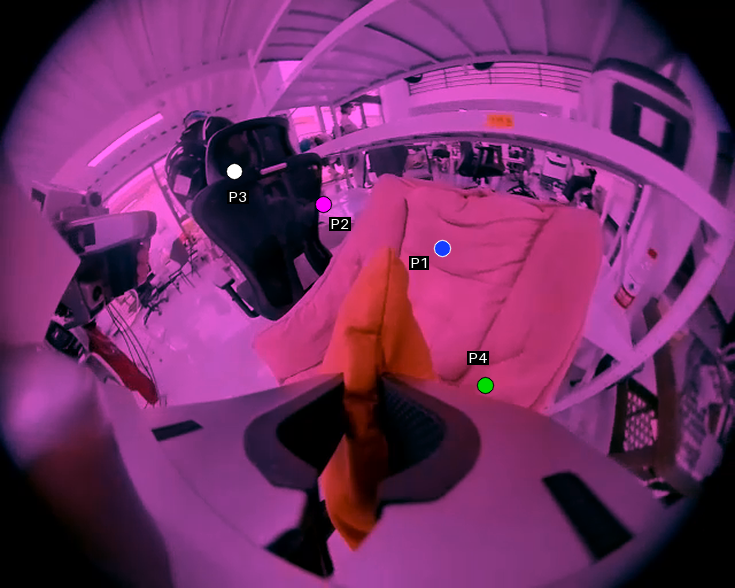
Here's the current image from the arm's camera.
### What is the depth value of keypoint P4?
Roughly 0.278 metres from the viewpoint.

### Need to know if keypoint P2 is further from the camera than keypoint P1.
Yes.

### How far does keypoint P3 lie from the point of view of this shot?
Roughly 0.383 metres.

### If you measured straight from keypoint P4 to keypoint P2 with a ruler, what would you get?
About 1.411 metres, straight-line.

